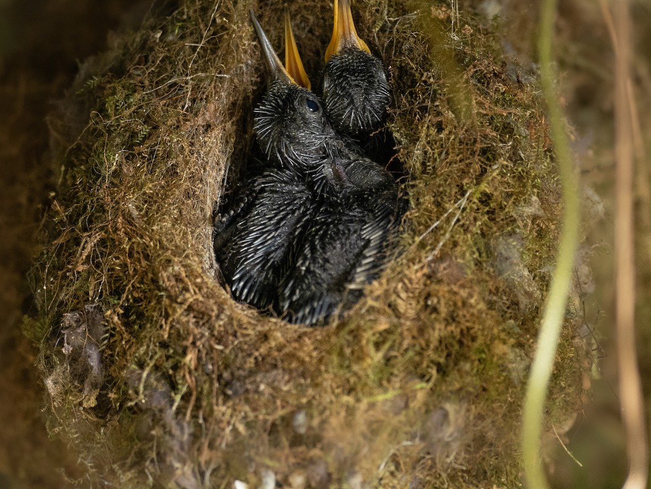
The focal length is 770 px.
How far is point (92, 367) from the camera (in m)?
0.11
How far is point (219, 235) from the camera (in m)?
0.13
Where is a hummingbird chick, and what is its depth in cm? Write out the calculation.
Position in the image: (304, 205)
Edge pixels: (287, 14), (311, 322)
Size in the image = sqrt((311 - 287)^2 + (322 - 14)^2) = 309 px
Actual size ≈ 5.2 cm
Distance from the camera = focal length * actual size / size in the image = 770 * 5.2 / 309 = 13.0 cm
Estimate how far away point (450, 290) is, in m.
0.11
